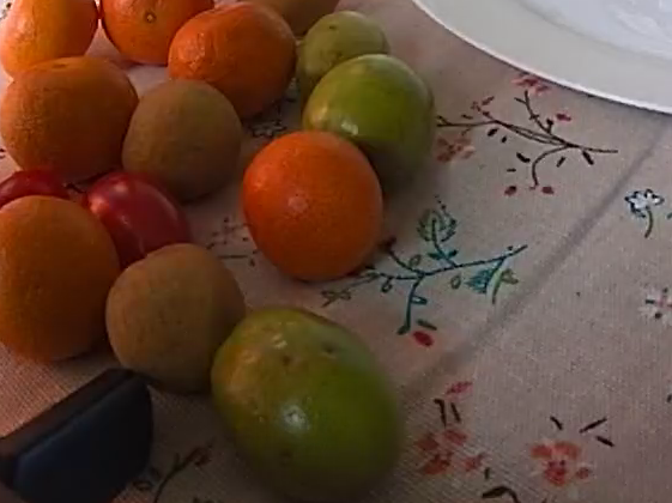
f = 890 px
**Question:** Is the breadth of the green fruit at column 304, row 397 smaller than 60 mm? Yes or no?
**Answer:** Yes.

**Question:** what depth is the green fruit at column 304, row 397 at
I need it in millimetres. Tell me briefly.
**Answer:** It's 132 mm away.

